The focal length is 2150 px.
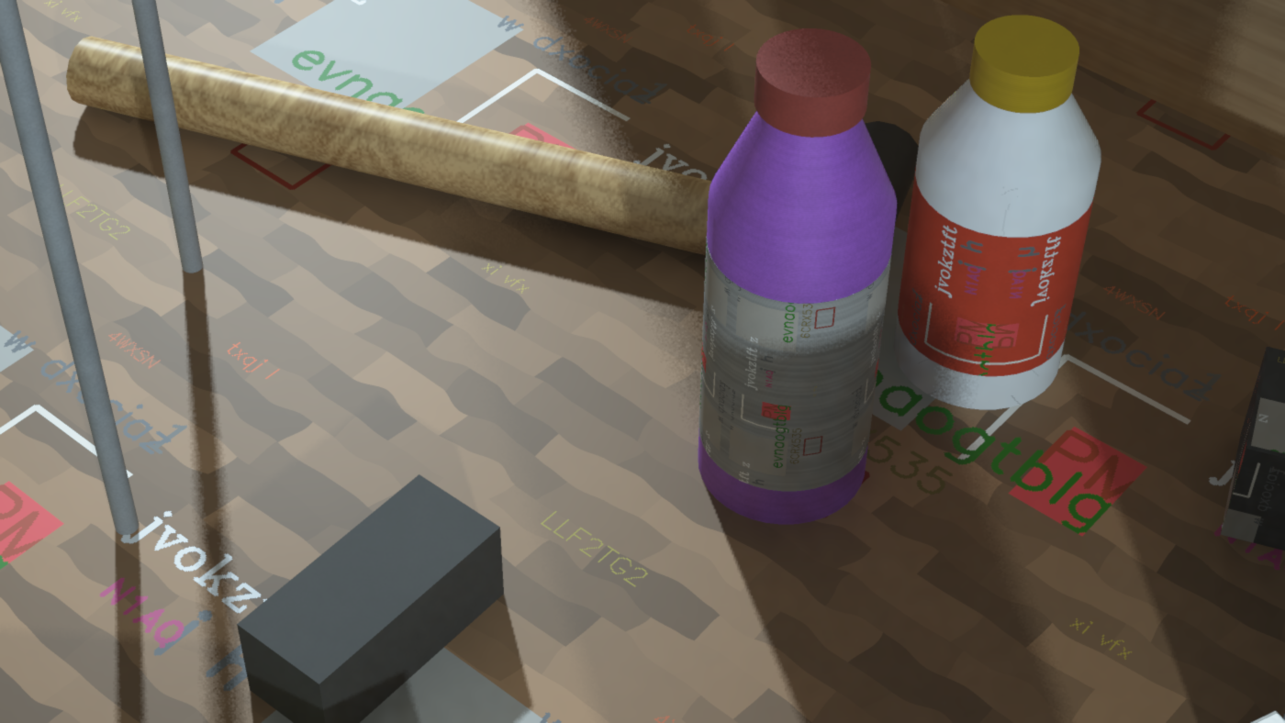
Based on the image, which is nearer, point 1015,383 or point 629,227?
point 1015,383

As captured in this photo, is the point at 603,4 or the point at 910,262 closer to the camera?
the point at 910,262

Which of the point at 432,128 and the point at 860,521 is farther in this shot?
the point at 432,128

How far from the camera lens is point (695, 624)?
2.042 feet

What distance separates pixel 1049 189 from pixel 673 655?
173 millimetres

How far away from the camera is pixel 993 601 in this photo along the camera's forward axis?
24.79 inches

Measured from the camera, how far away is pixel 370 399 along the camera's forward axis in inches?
27.01

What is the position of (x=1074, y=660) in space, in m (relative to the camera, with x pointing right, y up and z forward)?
(0.123, -0.085, 0.615)

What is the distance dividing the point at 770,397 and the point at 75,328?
7.62 inches

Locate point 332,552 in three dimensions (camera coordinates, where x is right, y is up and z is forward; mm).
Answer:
(-87, -54, 602)

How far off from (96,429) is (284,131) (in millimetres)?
177

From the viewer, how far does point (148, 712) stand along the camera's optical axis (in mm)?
598

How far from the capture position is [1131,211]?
0.755 m

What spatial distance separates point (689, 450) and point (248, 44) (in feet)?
0.877

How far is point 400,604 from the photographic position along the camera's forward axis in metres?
0.589

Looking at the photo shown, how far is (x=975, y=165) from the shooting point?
0.627m

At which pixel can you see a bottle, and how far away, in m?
(998, 222), 0.631 m

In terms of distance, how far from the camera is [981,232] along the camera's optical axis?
0.635 meters
